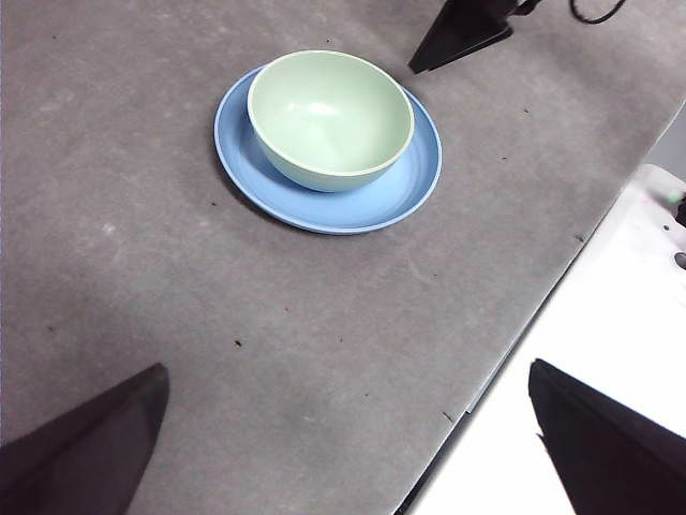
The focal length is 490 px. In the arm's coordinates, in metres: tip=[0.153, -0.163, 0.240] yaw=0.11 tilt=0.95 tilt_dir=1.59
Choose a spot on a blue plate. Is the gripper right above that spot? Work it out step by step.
Blue plate: at (368, 208)
Where the gripper would land: (309, 498)
Offset right in the image ≈ 0.041 m
Offset up in the image ≈ 0.222 m
Image right, in the arm's axes = (cos(yaw), sin(yaw)) = (cos(0.11), sin(0.11)) = (0.994, 0.110)
Image up, in the arm's axes = (-sin(yaw), cos(yaw)) = (-0.110, 0.994)
Move = offset right × image right + offset up × image up = 0.041 × (0.994, 0.110) + 0.222 × (-0.110, 0.994) = (0.016, 0.225) m
New position = tip + move = (0.153, -0.163) + (0.016, 0.225) = (0.169, 0.062) m
Distance to move = √(0.016² + 0.225²) = 0.226 m
Lined up (within 0.02 m)? 0.226 ≥ 0.02, so no
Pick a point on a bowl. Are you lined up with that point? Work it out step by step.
Bowl: at (332, 118)
Where the gripper would land: (309, 498)
Offset right in the image ≈ 0.008 m
Offset up in the image ≈ 0.323 m
Image right, in the arm's axes = (cos(yaw), sin(yaw)) = (cos(0.11), sin(0.11)) = (0.994, 0.110)
Image up, in the arm's axes = (-sin(yaw), cos(yaw)) = (-0.110, 0.994)
Move = offset right × image right + offset up × image up = 0.008 × (0.994, 0.110) + 0.323 × (-0.110, 0.994) = (-0.028, 0.322) m
New position = tip + move = (0.153, -0.163) + (-0.028, 0.322) = (0.125, 0.159) m
Distance to move = √((-0.028)² + 0.322²) = 0.323 m
Lined up (within 0.02 m)? 0.323 ≥ 0.02, so no
